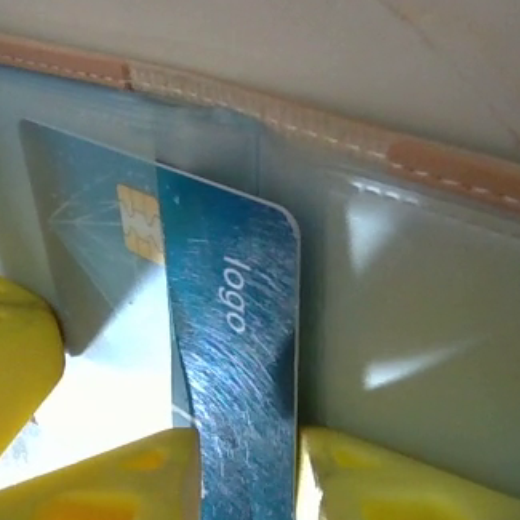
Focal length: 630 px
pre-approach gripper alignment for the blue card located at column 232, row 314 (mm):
left by 2, then up by 23
